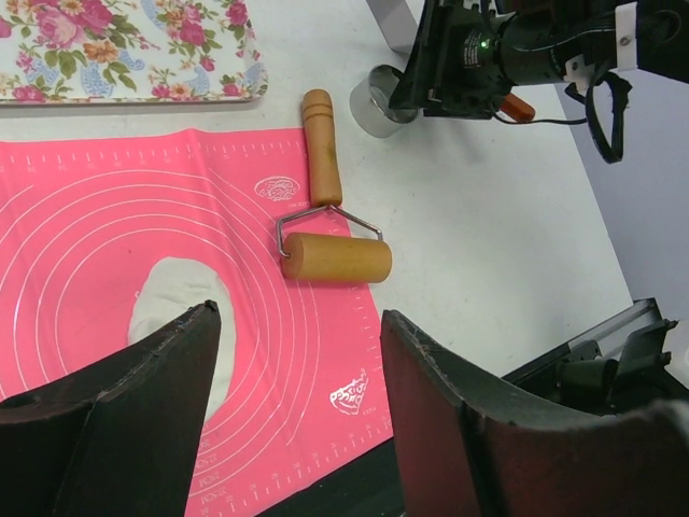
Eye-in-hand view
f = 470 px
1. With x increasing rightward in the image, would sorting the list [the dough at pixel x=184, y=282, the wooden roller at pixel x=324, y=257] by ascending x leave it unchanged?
Yes.
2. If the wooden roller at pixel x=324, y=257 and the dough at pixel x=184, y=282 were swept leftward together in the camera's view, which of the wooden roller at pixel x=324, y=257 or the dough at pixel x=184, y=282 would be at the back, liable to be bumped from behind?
The wooden roller.
